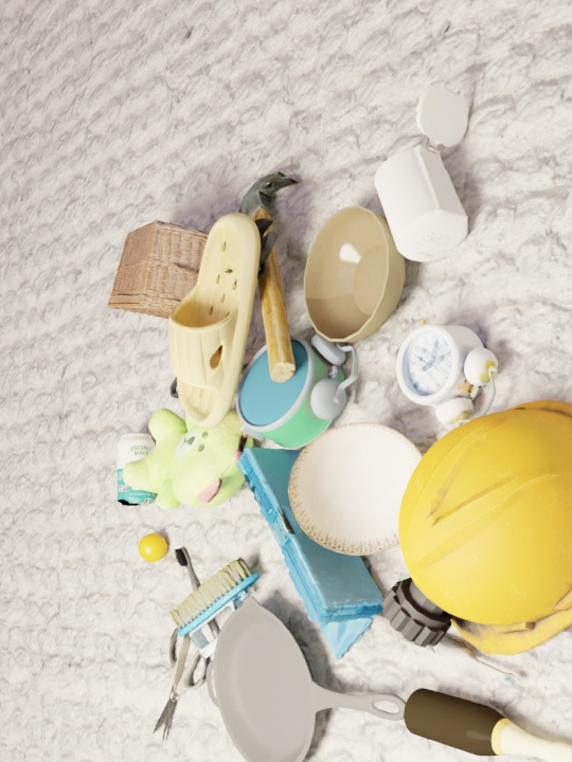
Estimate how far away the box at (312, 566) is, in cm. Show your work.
Endpoints: (250, 446), (351, 647)
True size ≈ 25.4 cm
Size in the image = √((351 − 250)² + (647 − 446)²) = 225 px
Focal length ≈ 970 px
Depth = focal length × true size / size in the image = 970 × 25.4 / 225 = 109.5 cm
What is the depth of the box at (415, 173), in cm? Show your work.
Endpoints: (431, 84), (431, 262)
True size ≈ 18.4 cm
Size in the image = 262 − 84 = 178 px
Depth = focal length × true size / size in the image = 970 × 18.4 / 178 = 100.3 cm
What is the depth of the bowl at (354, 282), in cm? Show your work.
Endpoints: (354, 206), (354, 343)
True size ≈ 15.3 cm
Size in the image = 343 − 206 = 137 px
Depth = focal length × true size / size in the image = 970 × 15.3 / 137 = 108.3 cm
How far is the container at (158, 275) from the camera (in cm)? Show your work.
Endpoints: (169, 223), (146, 314)
True size ≈ 12.7 cm
Size in the image = √((169 − 146)² + (314 − 223)²) = 94 px
Depth = focal length × true size / size in the image = 970 × 12.7 / 94 = 131.1 cm
